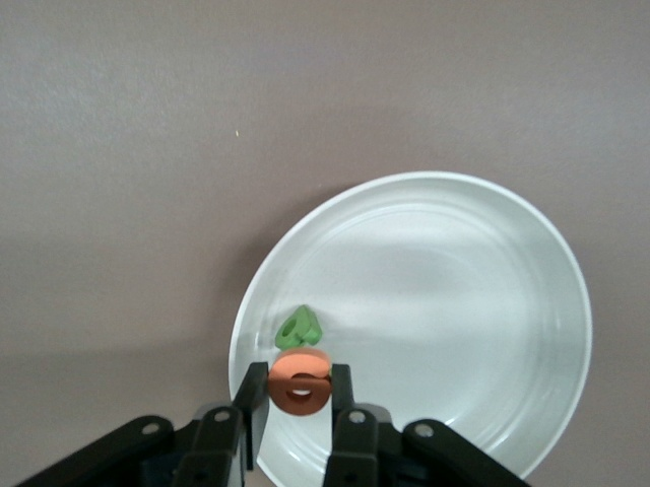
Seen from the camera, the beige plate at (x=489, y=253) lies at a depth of 9 inches.
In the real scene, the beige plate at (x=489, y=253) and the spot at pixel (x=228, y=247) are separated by 6 inches, point to point.
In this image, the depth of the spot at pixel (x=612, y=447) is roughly 10 inches.
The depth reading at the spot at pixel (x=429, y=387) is 9 inches.
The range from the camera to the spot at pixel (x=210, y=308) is 8 inches.
